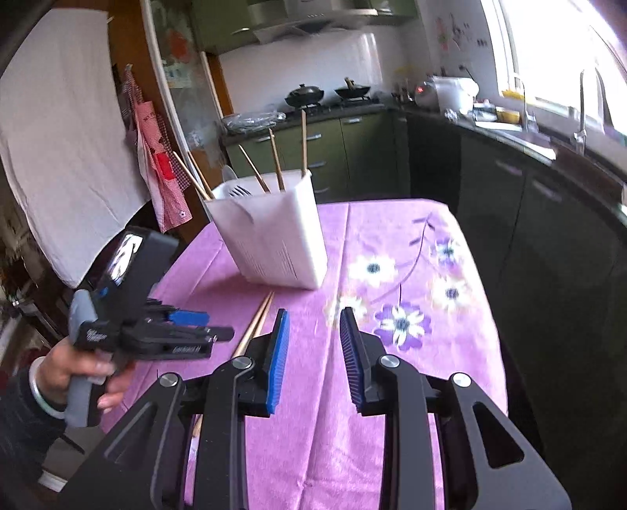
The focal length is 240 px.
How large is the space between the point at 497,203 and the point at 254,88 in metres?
2.088

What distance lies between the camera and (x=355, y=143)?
1638mm

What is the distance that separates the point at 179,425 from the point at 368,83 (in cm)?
244.5

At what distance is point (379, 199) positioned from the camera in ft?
6.377

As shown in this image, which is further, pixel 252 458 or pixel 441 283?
pixel 441 283

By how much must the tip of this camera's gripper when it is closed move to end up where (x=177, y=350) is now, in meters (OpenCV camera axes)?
(-0.112, 0.039, 0.038)

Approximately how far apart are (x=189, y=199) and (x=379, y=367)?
1.436 metres

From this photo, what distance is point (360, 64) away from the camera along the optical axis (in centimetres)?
163.9

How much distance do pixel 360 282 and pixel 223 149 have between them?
5.686 ft

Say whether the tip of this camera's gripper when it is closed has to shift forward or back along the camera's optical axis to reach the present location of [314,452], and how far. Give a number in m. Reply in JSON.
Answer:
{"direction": "forward", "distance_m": 0.048}

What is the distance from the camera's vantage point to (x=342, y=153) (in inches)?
66.57

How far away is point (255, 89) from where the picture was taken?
174.7 cm

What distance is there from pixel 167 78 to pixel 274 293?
139.6 cm

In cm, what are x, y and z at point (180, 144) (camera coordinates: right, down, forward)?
(-69.6, -60.8, 103.9)

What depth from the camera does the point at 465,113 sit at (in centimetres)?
86.2

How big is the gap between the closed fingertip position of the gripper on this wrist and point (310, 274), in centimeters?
19.9

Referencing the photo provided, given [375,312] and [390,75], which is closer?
[375,312]

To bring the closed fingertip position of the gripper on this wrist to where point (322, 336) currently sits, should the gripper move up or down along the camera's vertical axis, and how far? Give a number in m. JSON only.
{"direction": "down", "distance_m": 0.057}

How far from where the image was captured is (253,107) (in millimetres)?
1849

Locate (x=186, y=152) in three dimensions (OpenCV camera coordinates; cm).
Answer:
(-66.8, -56.5, 107.4)

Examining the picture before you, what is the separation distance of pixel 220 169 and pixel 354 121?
102.4 centimetres

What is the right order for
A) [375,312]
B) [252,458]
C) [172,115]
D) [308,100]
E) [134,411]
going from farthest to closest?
[308,100], [172,115], [375,312], [252,458], [134,411]

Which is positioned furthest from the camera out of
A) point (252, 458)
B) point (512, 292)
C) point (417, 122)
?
point (417, 122)

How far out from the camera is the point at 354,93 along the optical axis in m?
1.548

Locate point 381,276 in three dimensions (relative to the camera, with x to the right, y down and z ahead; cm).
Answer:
(10.1, 2.6, 33.9)

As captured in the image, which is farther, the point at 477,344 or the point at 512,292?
the point at 512,292

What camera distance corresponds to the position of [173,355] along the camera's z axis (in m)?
0.162
